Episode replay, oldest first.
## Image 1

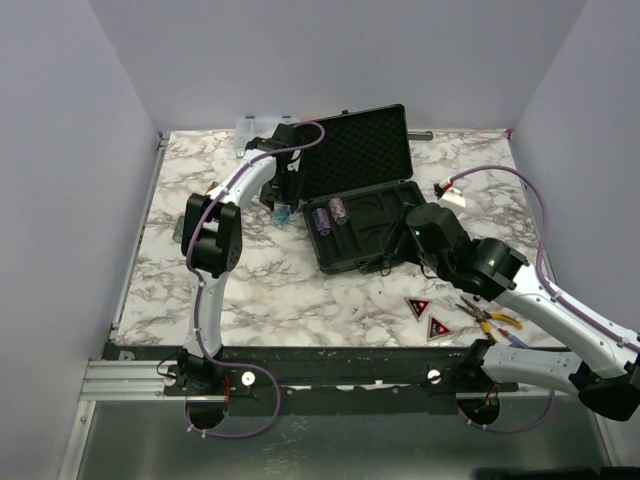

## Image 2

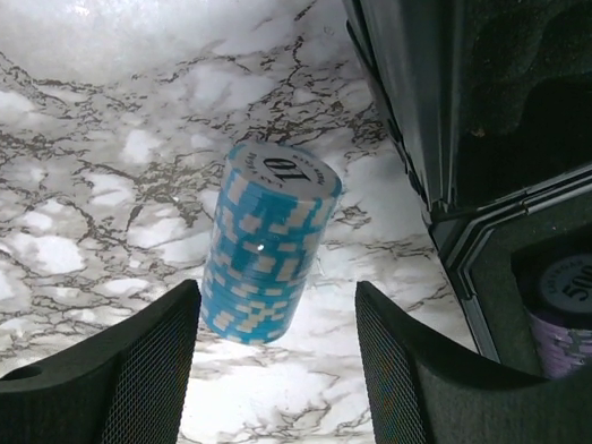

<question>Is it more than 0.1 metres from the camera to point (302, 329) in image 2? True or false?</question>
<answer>true</answer>
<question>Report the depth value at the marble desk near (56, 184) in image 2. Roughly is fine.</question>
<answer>0.18 metres</answer>
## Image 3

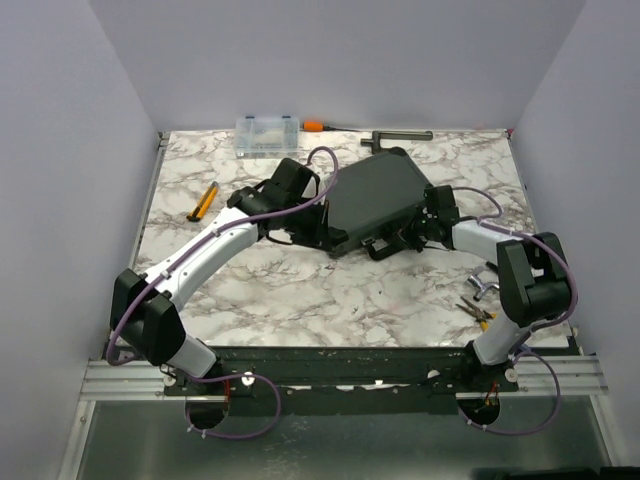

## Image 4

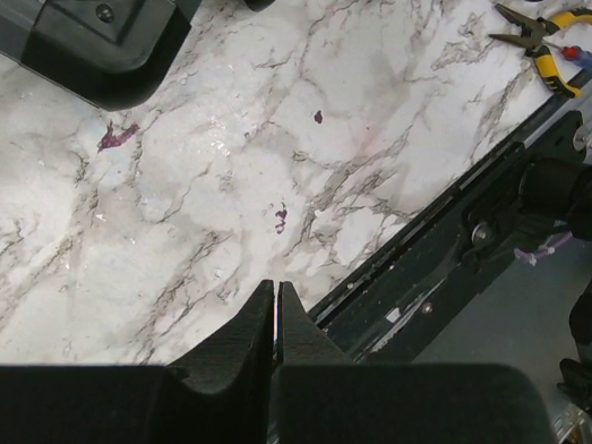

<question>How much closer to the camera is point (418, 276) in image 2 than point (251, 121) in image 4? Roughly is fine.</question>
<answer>0.11 metres</answer>
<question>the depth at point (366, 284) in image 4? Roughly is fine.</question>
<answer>0.42 metres</answer>
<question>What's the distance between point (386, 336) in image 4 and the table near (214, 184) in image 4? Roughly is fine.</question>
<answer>0.25 metres</answer>
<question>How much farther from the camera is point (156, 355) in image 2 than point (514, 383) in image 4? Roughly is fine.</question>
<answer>0.07 metres</answer>
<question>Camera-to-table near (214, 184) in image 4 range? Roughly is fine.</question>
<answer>0.31 metres</answer>
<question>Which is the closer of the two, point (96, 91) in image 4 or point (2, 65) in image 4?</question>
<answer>point (96, 91) in image 4</answer>
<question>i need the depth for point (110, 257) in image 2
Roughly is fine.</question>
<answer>0.20 metres</answer>
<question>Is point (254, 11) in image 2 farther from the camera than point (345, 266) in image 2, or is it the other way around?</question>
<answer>point (345, 266) in image 2</answer>
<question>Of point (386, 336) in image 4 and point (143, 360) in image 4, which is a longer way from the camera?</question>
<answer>point (386, 336) in image 4</answer>
